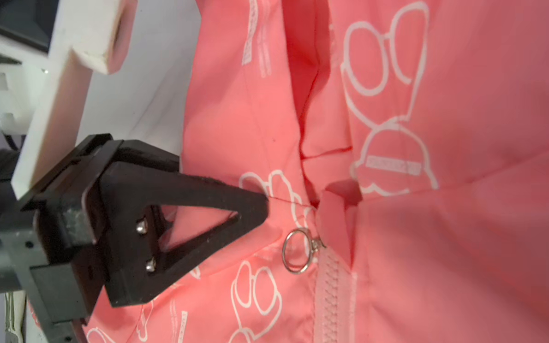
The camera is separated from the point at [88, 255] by 13.6 centimetres.
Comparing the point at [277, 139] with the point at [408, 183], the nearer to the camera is the point at [408, 183].
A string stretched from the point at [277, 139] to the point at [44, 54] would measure 10.9 centimetres.
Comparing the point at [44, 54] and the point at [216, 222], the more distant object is the point at [216, 222].
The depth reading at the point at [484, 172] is 11.2 centimetres.
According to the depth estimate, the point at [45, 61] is 12.6 centimetres from the camera.
